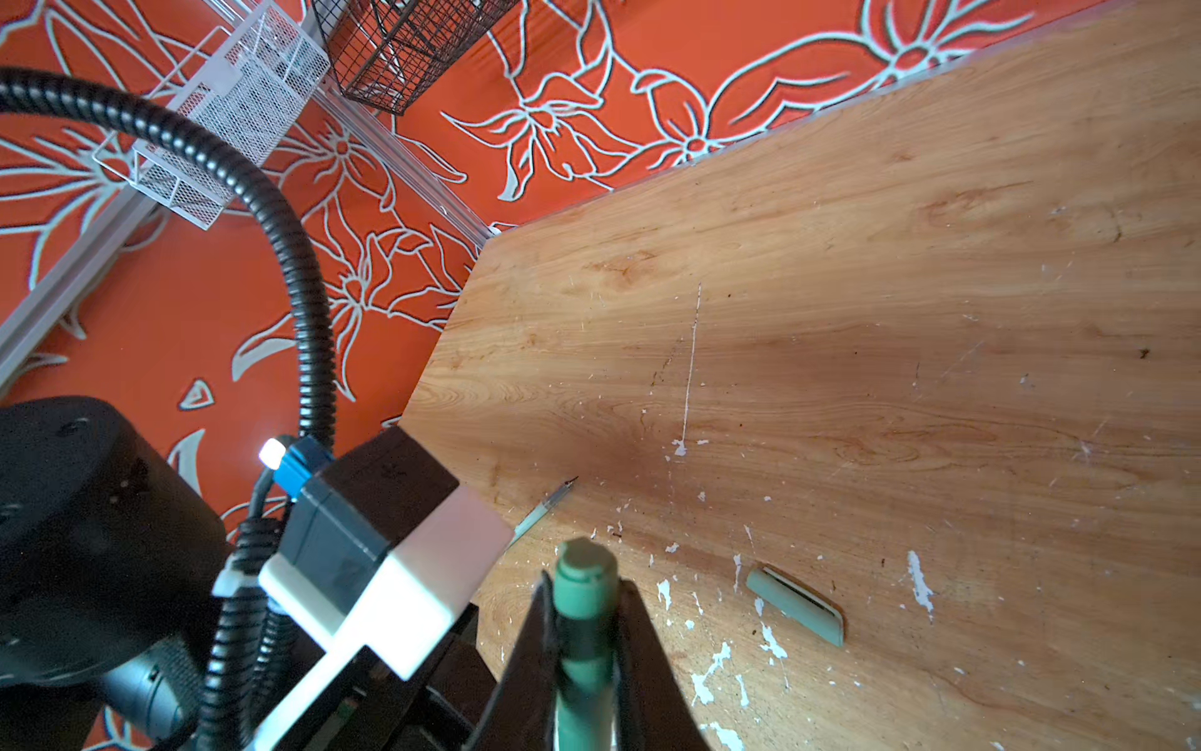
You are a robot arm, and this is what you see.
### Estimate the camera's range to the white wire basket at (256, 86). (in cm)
52.9 centimeters

